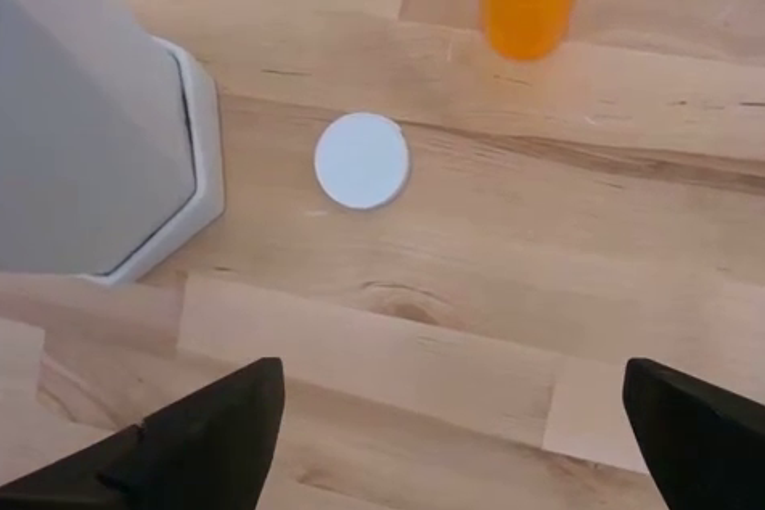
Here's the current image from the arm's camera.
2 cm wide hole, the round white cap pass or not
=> no
